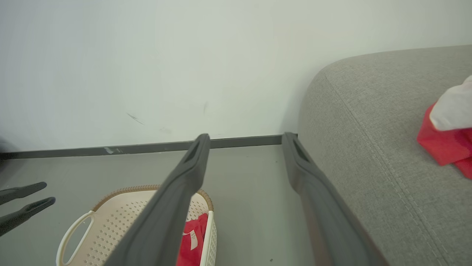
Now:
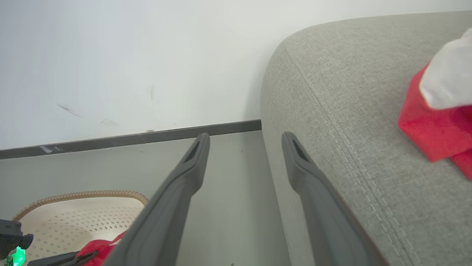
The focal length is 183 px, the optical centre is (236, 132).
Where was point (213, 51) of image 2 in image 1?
[260, 76]
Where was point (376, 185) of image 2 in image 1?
[402, 181]
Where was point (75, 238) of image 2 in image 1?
hidden
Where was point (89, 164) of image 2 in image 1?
[144, 165]
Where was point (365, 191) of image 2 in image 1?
[393, 185]
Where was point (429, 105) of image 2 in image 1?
[436, 127]
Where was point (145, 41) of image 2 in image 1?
[207, 67]
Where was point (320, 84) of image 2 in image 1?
[358, 108]
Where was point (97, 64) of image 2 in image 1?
[166, 83]
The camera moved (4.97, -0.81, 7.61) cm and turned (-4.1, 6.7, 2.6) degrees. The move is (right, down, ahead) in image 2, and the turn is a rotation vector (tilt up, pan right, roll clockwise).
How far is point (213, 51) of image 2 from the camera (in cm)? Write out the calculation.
In image 1: (260, 76)
Lens distortion: small
Corrected for the turn = (260, 76) rotated by (4.1, -6.7, -2.6) degrees = (236, 61)
Parallax in x = 236 - 213 = 23 px
Pixels from centre = 236 - 236 = 0 px
Depth = (focal length * move right - pixels from centre * move ahead) / parallax = (183 * 4.97 - 0 * 7.61) / 23 = (909.51 - 0) / 23 = 909.51 / 23 = 39.5 cm
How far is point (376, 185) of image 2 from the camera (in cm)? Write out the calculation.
In image 1: (402, 181)
Lens distortion: small
Corrected for the turn = (402, 181) rotated by (4.1, -6.7, -2.6) degrees = (366, 157)
Parallax in y = 157 - 185 = -28 px
Pixels from centre = 157 - 132 = 25 px
Depth = (focal length * move down - pixels from centre * move ahead) / parallax = (183 * (-0.81) - 25 * 7.61) / (-28) = (-148.23 - 190.25) / (-28) = -338.48 / (-28) = 12.1 cm
